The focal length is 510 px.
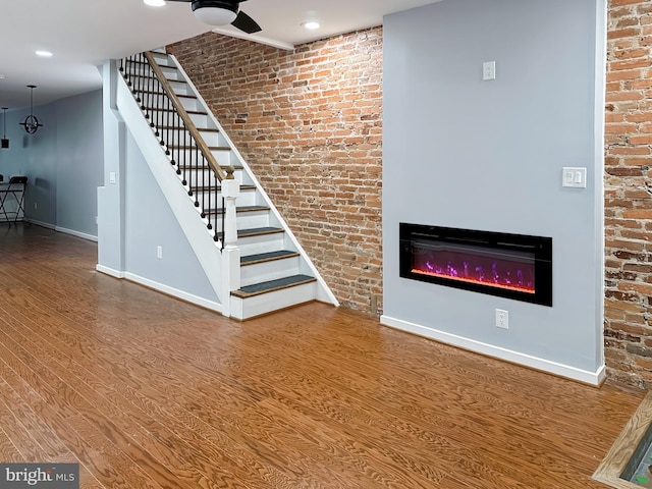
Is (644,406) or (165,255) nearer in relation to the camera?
(644,406)

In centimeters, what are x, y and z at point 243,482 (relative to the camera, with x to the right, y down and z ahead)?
(-35, 102, 217)

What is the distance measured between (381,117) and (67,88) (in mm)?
5928

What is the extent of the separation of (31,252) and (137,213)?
9.71 feet

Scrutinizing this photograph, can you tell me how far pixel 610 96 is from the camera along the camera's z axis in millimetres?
3027

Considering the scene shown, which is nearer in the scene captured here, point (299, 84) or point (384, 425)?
point (384, 425)

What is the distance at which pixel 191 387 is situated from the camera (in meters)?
3.09

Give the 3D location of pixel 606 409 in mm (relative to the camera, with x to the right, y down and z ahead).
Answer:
(1577, 924, 2848)

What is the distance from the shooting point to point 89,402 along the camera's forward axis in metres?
2.86

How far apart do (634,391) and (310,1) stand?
3.36m

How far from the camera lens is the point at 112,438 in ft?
8.16

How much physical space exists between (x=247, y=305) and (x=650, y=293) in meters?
2.98

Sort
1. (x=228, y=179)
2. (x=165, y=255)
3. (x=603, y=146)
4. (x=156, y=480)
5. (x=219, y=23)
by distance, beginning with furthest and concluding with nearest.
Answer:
1. (x=165, y=255)
2. (x=228, y=179)
3. (x=603, y=146)
4. (x=219, y=23)
5. (x=156, y=480)

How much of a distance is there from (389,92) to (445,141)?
26.6 inches

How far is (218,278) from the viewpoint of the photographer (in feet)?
15.1

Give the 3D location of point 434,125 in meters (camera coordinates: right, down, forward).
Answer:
(0.81, -0.89, 3.80)

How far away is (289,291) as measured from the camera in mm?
4832

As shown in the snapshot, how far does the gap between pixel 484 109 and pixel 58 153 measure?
8.91 meters

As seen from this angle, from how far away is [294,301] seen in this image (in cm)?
489

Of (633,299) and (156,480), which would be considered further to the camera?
(633,299)

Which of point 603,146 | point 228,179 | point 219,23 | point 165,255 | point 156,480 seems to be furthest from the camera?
point 165,255

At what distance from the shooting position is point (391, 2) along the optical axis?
3.69 metres

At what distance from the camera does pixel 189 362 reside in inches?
137
